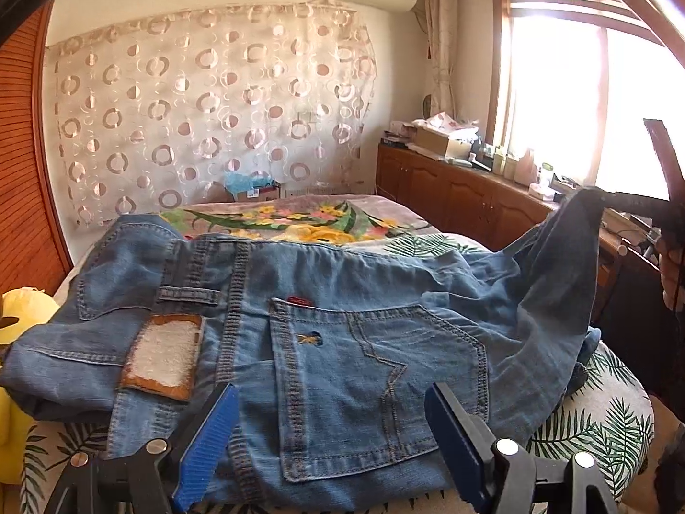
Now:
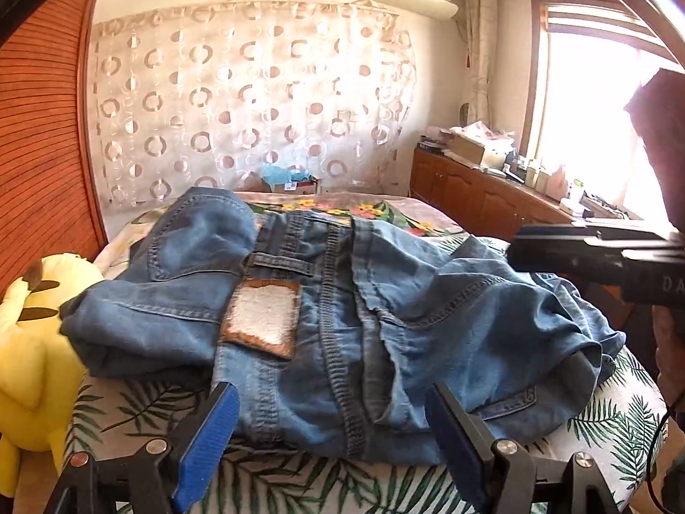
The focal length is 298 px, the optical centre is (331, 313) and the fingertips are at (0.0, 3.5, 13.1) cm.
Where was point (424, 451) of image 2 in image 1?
[333, 496]
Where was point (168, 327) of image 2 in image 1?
[78, 375]
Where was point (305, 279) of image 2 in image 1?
[210, 309]
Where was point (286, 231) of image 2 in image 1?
[191, 259]
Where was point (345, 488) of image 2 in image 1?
out of view
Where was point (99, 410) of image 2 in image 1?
[43, 450]
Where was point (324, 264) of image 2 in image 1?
[230, 289]
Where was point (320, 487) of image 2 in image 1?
out of view
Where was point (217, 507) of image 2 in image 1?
out of view
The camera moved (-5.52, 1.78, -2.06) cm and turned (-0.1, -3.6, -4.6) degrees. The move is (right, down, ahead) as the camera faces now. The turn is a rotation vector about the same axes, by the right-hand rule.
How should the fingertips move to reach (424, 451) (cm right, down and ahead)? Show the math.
In image 1: (333, 496)
Lens distortion: too large to triangulate
Depth ≈ 16.2 cm
Right of the camera ≈ 5.7 cm
Down from the camera ≈ 8.5 cm
From the fingertips = (right, down, depth) - fingertips = (5.7, 8.5, 16.2) - (0.0, 3.5, 13.1) = (5.7, 5.0, 3.1) cm
Is that point where the fingertips would close? no
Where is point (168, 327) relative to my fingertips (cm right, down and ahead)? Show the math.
In image 1: (78, 375)
Lens distortion: too large to triangulate
Depth ≈ 16.8 cm
Right of the camera ≈ -10.3 cm
Down from the camera ≈ 0.9 cm
From the fingertips = (right, down, depth) - fingertips = (-10.3, 0.9, 16.8) - (0.0, 3.5, 13.1) = (-10.3, -2.6, 3.7) cm
Is that point where the fingertips would close? no
